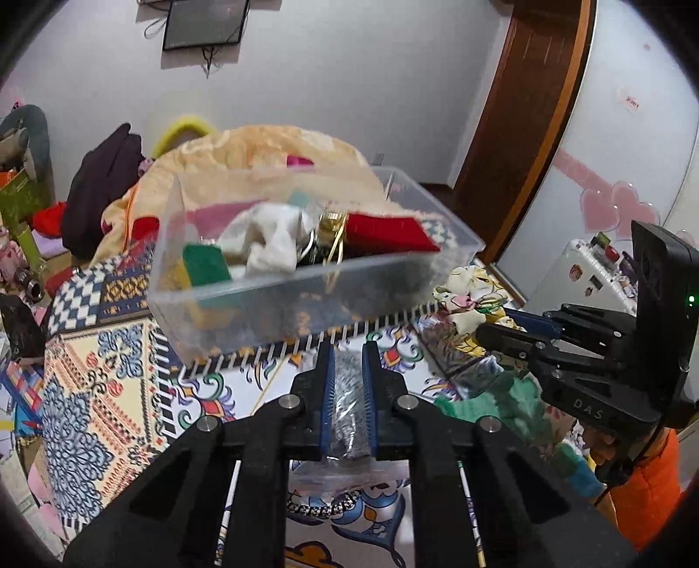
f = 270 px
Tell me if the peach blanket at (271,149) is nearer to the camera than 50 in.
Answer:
yep
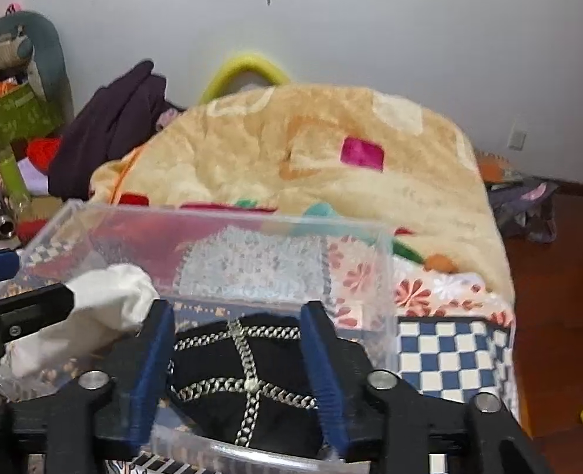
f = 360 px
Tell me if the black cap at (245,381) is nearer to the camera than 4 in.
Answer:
nope
